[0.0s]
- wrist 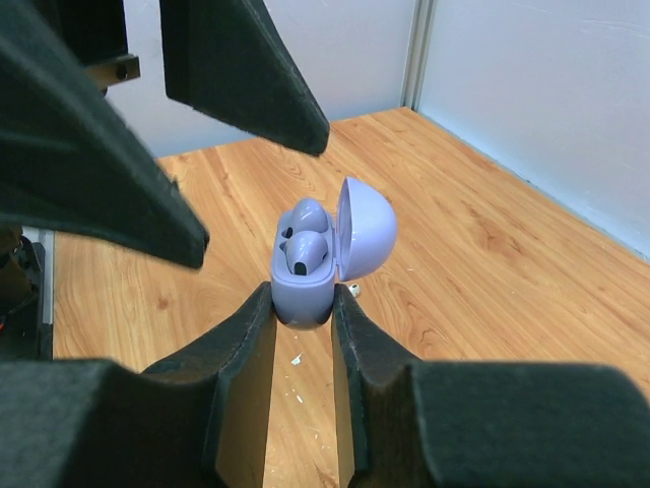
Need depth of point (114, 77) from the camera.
0.155 m
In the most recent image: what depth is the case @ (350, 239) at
0.114 m
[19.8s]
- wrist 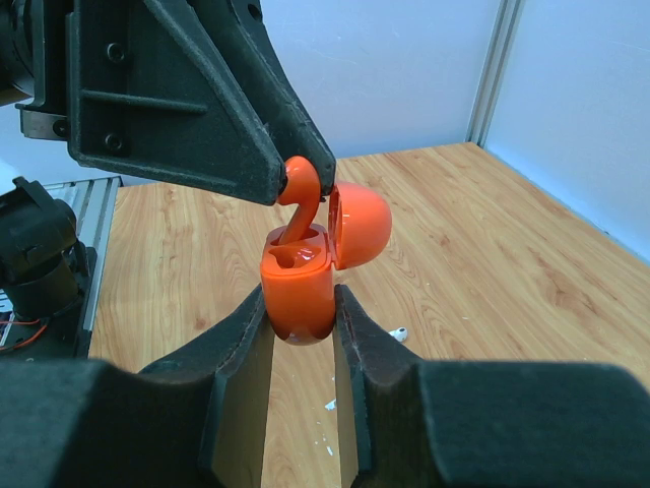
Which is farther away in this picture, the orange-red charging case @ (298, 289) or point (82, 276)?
point (82, 276)
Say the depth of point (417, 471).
0.040 m
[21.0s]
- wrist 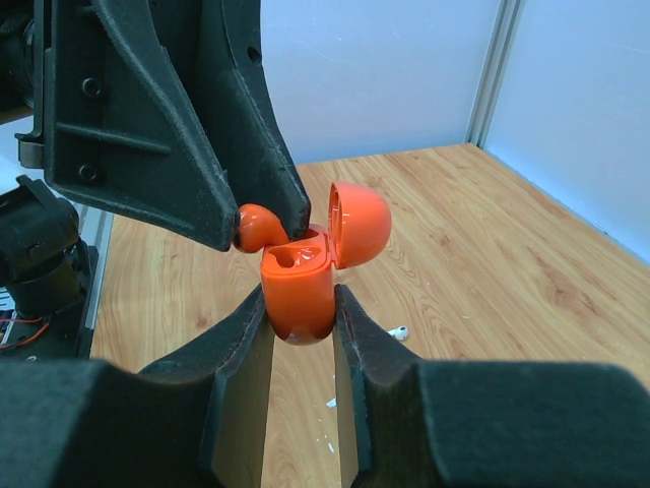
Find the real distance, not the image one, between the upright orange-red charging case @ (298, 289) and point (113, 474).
0.070 m
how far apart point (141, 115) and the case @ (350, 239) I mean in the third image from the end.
0.683 m
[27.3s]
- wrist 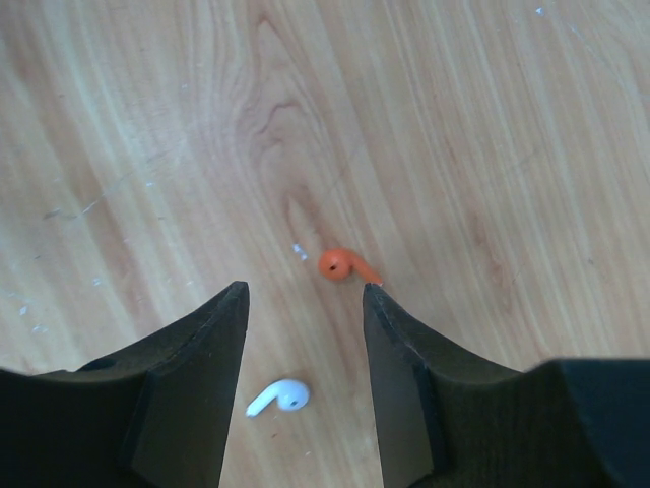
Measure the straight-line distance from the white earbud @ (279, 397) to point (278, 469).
0.044 m
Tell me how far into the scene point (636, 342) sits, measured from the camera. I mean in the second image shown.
0.435 m
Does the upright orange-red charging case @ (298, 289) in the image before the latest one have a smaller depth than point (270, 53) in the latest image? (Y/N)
Y
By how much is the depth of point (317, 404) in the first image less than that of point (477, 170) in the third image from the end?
0.379 m
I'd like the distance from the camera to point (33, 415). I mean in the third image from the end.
0.031 m
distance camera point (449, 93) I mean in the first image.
0.808 m
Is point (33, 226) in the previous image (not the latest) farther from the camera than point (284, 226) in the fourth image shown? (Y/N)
Y
